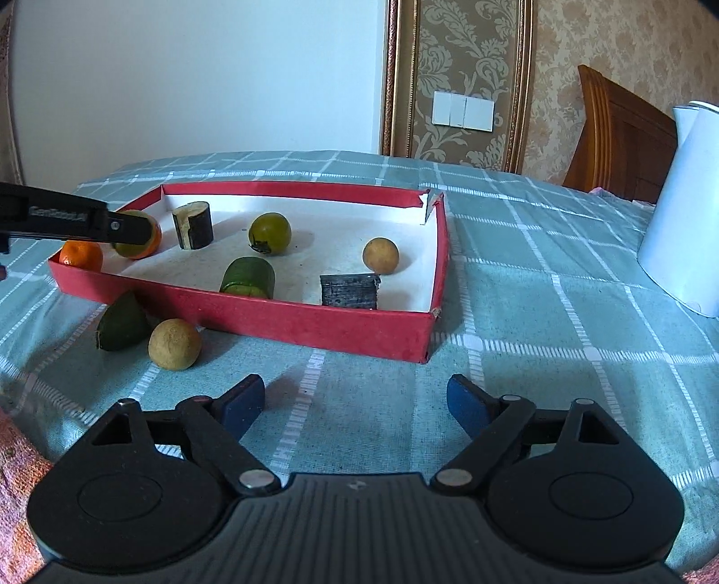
Operator: Estimate the distance between the camera and point (335,356). (in mm)
Robot: 181 mm.
Operator: Checking: how far is point (489,242) from my camera right now? (in mm)
Robot: 305 mm.
Operator: Give me the range from the camera to point (481,217). (in mm)
Robot: 357 mm.
Operator: I'd like to know which is nearer the camera: point (588,298) or point (116,94).
Robot: Point (588,298).
Operator: Say the depth of point (113,141). (in mm)
Robot: 715 mm.
